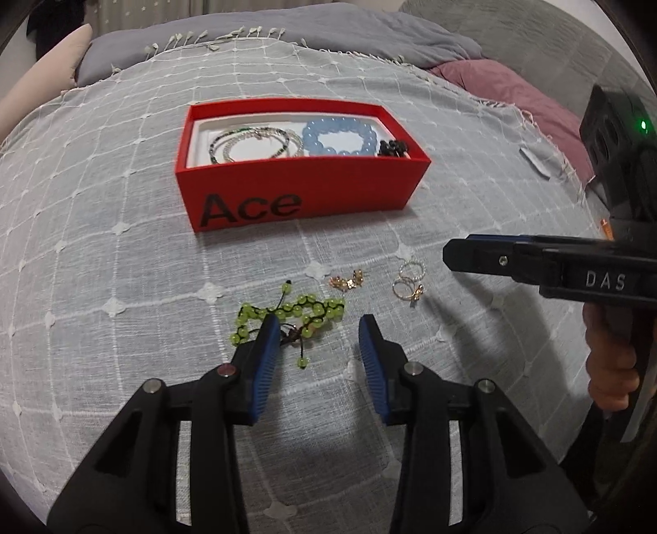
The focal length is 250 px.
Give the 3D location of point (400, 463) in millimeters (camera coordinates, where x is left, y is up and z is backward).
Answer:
(-48, -119, -106)

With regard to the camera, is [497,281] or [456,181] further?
[456,181]

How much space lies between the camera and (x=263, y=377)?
0.082m

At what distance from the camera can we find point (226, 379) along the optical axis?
73 mm

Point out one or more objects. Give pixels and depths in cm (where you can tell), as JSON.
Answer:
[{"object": "blue bead bracelet", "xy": [340, 135]}, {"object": "grey checked bedspread", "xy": [123, 254], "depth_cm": 14.7}, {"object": "green bead bracelet", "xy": [287, 314]}]

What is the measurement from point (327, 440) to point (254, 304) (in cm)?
9.2

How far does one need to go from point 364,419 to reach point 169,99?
1.444 ft

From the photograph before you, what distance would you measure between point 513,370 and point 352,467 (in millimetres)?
146

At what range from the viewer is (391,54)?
1.913 feet

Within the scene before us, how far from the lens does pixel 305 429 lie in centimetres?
11.4

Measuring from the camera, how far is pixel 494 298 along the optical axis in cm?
17.9

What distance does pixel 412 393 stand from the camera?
0.070 metres

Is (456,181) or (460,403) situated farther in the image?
(456,181)

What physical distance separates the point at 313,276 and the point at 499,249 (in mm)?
114

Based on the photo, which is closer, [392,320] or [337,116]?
[392,320]

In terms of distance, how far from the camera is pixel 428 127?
1.084 ft

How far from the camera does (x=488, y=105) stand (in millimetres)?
490

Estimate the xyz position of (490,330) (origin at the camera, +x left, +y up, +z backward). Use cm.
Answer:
(-13.6, -5.7, -16.1)
